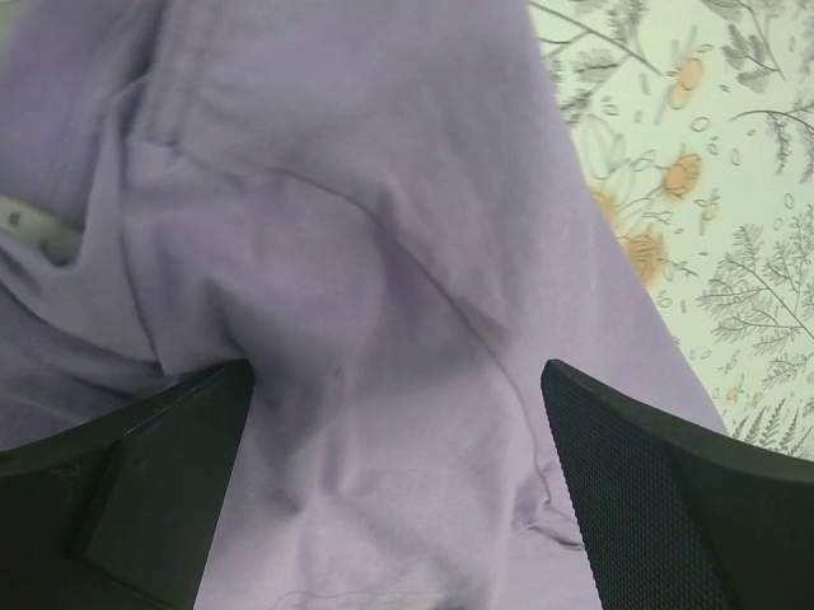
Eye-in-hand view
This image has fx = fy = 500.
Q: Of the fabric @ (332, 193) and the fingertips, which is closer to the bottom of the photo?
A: the fingertips
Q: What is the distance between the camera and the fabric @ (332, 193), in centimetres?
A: 14.1 cm
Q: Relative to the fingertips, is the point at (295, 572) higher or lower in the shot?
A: lower
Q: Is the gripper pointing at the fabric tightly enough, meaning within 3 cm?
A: no
